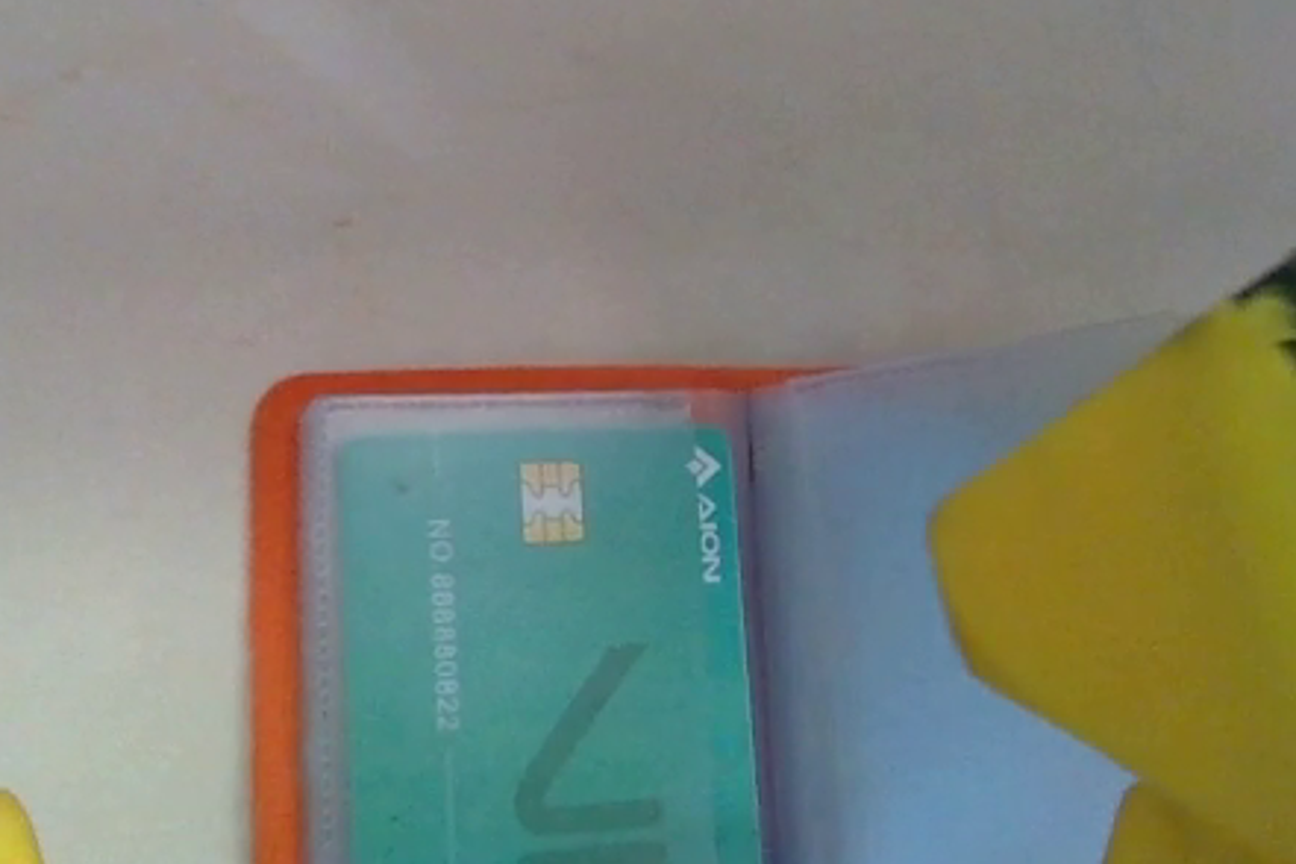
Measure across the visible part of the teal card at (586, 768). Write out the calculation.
True size ≈ 5.6 cm
Edges: (347, 780), (752, 760)
Size in the image = √((752 − 347)² + (780 − 760)²) = 405 px
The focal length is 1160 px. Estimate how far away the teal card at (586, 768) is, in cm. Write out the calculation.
Depth = focal length × true size ÷ size in the image = 1160 × 5.6 ÷ 405 = 16.0 cm
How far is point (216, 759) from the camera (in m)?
0.15
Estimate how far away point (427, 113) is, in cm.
17.1
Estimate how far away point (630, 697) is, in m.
0.16
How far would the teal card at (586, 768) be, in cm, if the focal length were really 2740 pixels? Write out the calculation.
Depth = focal length × true size ÷ size in the image = 2740 × 5.6 ÷ 405 = 37.9 cm
